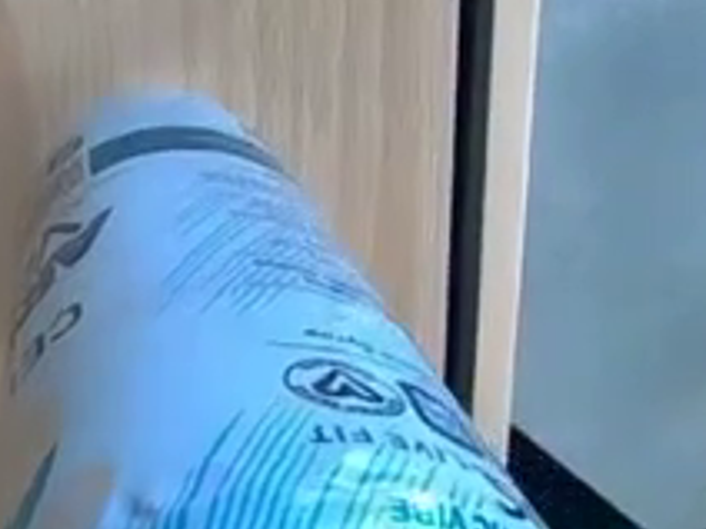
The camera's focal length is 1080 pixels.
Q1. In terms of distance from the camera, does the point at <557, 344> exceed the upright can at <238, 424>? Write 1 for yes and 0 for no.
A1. 1

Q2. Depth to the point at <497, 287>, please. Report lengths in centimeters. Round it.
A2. Close to 29 cm.

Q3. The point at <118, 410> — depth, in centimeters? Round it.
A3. The camera is 10 cm from the point at <118, 410>.

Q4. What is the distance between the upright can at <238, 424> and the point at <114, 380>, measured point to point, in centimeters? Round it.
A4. It comes to 2 cm.

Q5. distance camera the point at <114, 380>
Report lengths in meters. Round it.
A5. Roughly 0.10 m.

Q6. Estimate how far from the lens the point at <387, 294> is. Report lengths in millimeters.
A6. Close to 258 mm.

